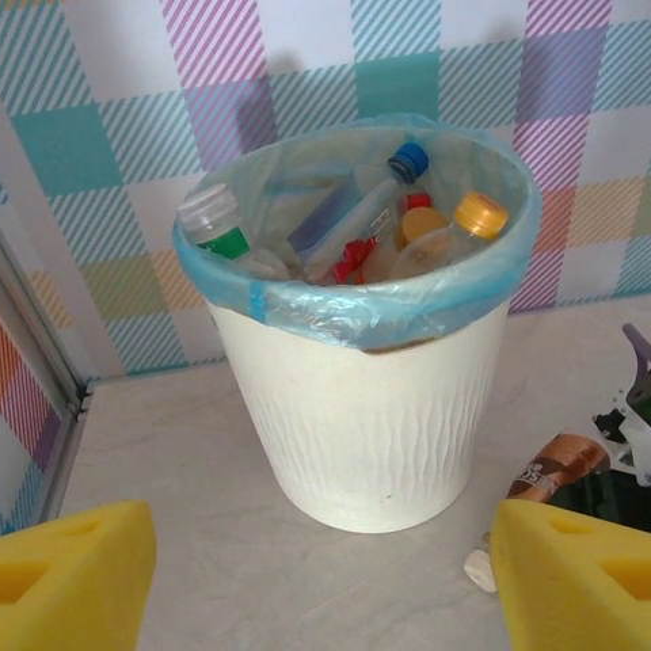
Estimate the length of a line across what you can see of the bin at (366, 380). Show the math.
Physical size ≈ 23.1 cm
Edge pixels: (238, 381), (529, 252)
Size in the image = √((529 − 238)² + (381 − 252)²) = 318 px
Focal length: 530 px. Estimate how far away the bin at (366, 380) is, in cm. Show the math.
Distance from the camera = focal length × physical size / size in the image = 530 × 23.1 / 318 = 38.5 cm
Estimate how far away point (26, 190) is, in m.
0.57
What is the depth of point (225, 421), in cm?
63.5
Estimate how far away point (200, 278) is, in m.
0.34
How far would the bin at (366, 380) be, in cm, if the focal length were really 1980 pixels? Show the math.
Distance from the camera = focal length × physical size / size in the image = 1980 × 23.1 / 318 = 143.8 cm
